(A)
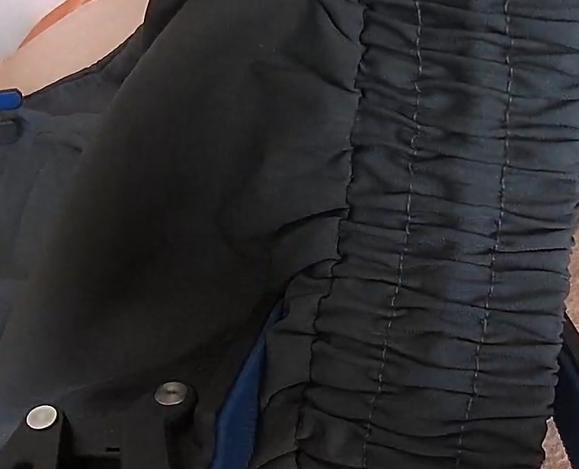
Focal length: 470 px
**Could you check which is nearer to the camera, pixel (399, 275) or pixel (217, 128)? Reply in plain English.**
Pretty sure it's pixel (399, 275).

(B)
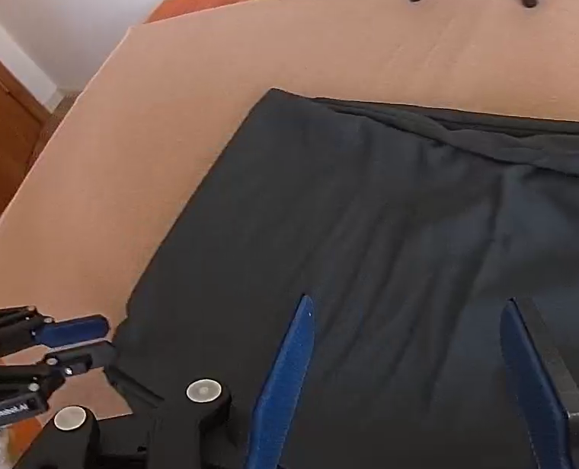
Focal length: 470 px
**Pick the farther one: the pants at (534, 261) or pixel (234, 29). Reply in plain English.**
Pixel (234, 29) is deeper.

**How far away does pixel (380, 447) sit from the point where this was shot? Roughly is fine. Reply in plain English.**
Close to 21 cm.

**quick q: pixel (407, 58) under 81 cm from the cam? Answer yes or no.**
yes

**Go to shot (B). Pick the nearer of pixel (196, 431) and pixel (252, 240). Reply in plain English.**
Pixel (196, 431) is nearer the lens.

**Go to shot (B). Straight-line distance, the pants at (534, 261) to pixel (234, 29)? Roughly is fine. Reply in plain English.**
roughly 45 cm

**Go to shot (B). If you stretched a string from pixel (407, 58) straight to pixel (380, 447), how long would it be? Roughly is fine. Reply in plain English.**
Around 30 cm, point to point.

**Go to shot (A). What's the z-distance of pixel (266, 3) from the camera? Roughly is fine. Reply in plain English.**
Depth: 10 cm.

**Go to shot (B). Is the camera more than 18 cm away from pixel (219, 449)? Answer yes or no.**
no

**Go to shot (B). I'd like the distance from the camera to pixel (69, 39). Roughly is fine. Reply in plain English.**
About 125 cm.

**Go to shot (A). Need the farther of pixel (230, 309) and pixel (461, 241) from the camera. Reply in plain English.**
Pixel (230, 309) is farther.

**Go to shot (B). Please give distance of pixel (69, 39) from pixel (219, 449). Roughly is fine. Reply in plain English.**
150 cm

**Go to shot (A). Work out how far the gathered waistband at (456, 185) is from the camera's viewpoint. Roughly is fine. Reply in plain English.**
I'd say 8 cm.

